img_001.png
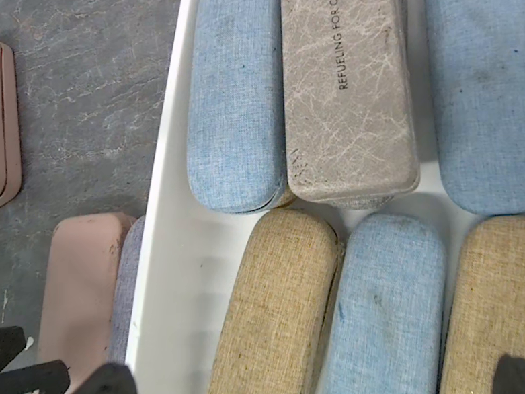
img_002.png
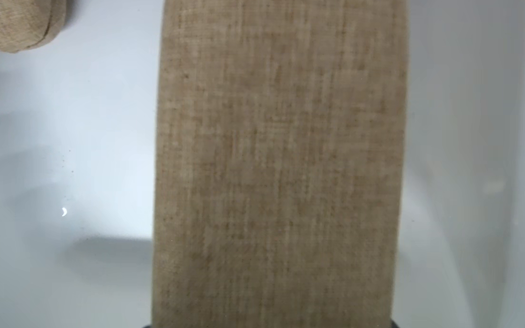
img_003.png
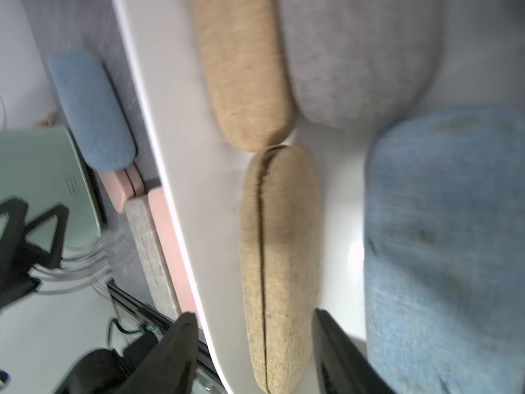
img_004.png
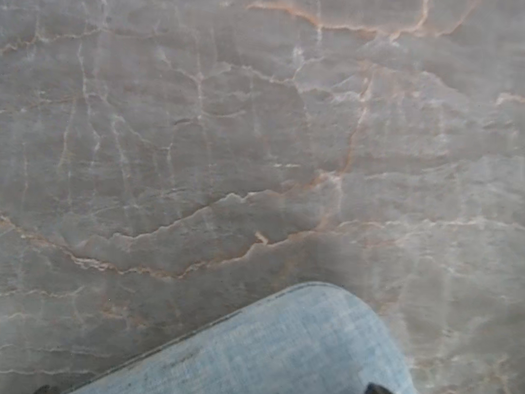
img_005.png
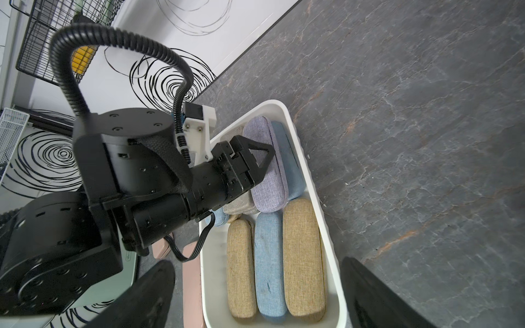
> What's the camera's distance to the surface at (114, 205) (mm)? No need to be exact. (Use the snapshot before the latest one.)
122mm
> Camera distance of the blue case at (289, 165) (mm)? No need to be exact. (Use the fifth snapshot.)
323mm
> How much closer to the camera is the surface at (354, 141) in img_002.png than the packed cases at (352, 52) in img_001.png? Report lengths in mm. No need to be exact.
165mm
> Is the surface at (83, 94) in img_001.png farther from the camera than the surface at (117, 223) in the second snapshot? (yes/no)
yes
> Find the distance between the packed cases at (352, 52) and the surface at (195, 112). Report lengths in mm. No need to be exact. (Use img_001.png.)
100mm
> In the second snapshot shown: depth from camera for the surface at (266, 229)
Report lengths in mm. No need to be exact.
68mm
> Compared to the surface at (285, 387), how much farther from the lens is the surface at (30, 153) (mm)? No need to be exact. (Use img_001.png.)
190mm
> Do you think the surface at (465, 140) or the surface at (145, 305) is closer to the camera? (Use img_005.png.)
the surface at (145, 305)
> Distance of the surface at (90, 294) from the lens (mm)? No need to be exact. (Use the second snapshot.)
191mm
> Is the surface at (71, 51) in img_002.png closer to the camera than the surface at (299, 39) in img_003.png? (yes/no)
no
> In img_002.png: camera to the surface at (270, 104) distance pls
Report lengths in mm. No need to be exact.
65mm
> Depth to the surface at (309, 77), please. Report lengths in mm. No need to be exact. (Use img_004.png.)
148mm
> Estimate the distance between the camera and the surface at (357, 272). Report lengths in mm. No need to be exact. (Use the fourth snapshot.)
149mm
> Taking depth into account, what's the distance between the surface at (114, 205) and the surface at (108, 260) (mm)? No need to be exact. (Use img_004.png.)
21mm
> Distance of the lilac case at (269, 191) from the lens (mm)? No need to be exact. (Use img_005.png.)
300mm
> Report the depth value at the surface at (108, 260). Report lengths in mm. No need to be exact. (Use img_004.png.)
121mm
